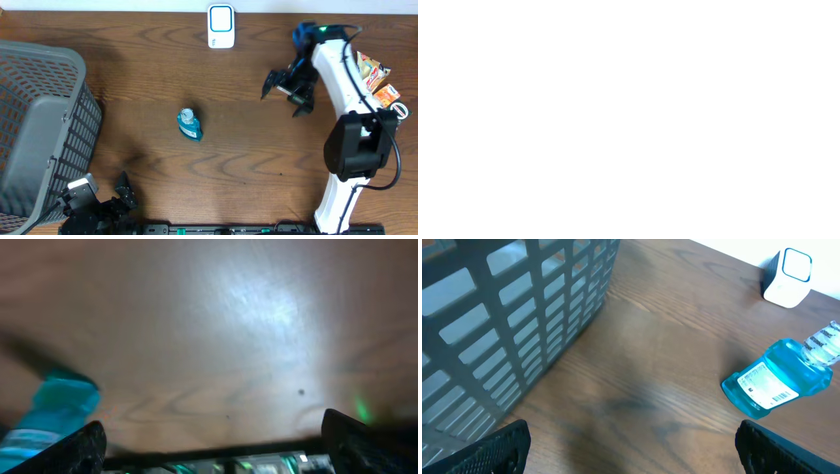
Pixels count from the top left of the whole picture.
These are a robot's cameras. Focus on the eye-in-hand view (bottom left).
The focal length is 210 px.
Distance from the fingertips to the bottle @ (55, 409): 24.3 cm.
